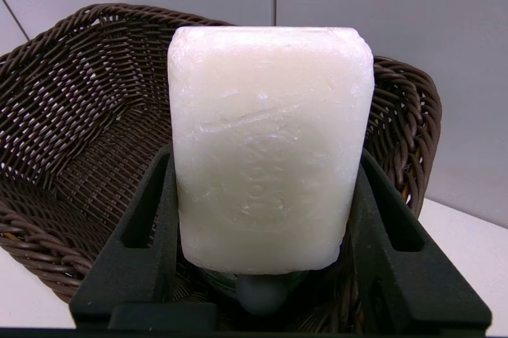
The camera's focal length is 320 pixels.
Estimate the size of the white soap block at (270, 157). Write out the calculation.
Physical span: about 8.5 cm
Endpoints: (270, 27), (270, 273)
Span in the image = 273 - 27 = 246 px
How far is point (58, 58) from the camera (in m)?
0.27
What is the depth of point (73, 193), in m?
0.27
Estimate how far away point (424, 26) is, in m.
0.17
